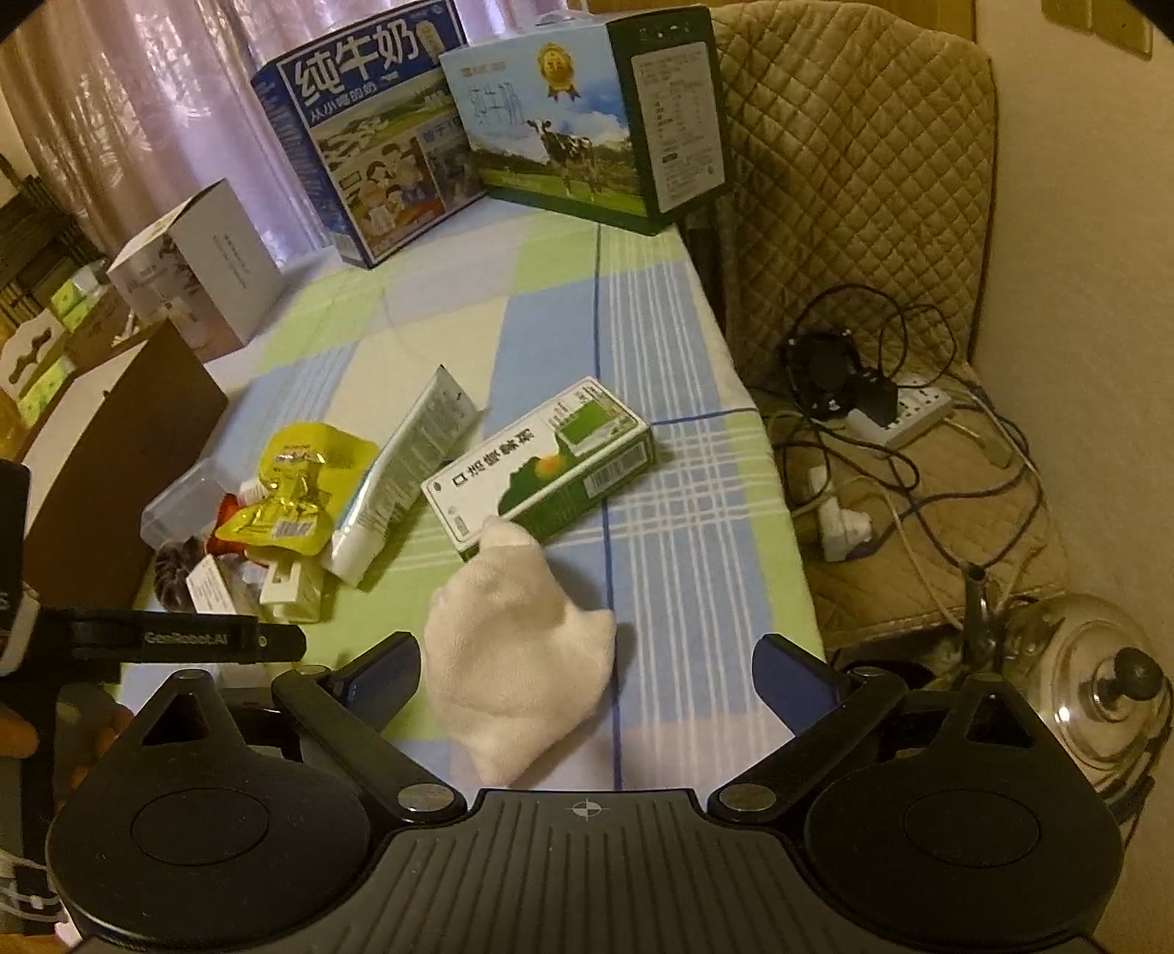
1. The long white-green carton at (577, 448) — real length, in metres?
~0.113 m
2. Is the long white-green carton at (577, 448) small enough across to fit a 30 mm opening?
no
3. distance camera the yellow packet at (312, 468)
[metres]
~0.307 m
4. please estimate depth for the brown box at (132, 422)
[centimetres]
~34.0 cm
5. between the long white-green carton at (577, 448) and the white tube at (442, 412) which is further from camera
the white tube
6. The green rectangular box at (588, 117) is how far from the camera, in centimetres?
~37.3 cm
